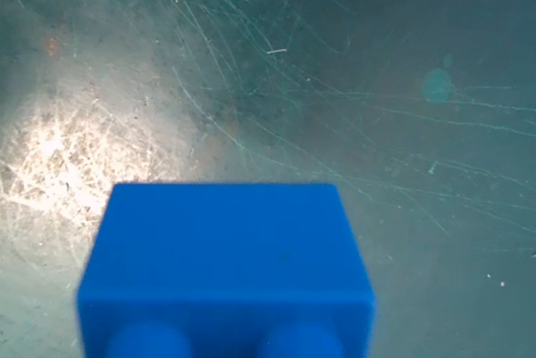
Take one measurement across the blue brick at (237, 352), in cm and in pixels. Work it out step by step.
Actual size ≈ 4.0 cm
Endpoints: (84, 352), (366, 353)
Apparent size = √((366 - 84)² + (353 - 352)²) = 282 px
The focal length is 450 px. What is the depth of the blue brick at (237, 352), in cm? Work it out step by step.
Depth = focal length × actual size / apparent size = 450 × 4.0 / 282 = 6.4 cm
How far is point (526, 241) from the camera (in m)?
0.194
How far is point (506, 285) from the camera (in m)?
0.201
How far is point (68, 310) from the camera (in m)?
0.190
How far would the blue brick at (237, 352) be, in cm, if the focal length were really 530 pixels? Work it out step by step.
Depth = focal length × actual size / apparent size = 530 × 4.0 / 282 = 7.5 cm
